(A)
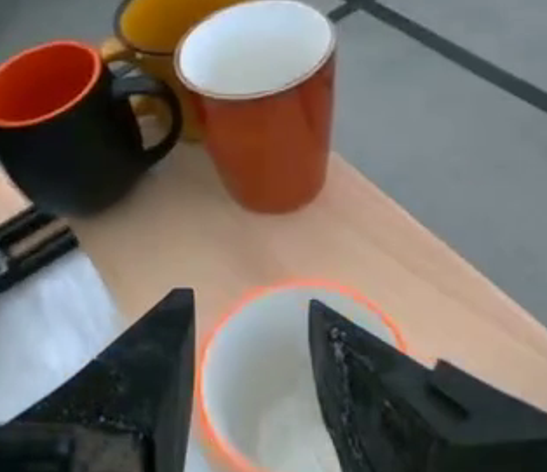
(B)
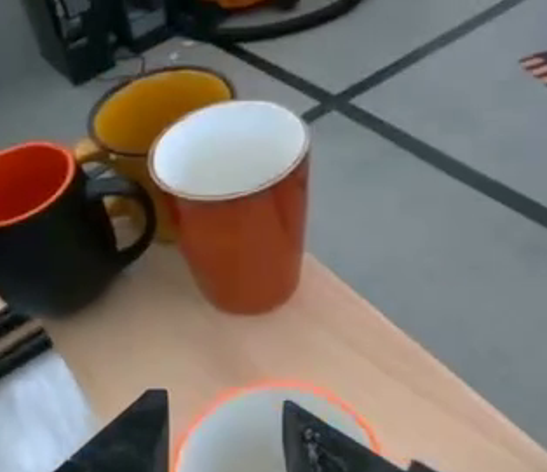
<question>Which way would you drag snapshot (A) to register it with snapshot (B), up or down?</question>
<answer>Down.</answer>
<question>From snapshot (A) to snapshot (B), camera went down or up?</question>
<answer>Up.</answer>
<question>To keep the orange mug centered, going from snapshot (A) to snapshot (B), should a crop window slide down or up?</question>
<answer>Down.</answer>
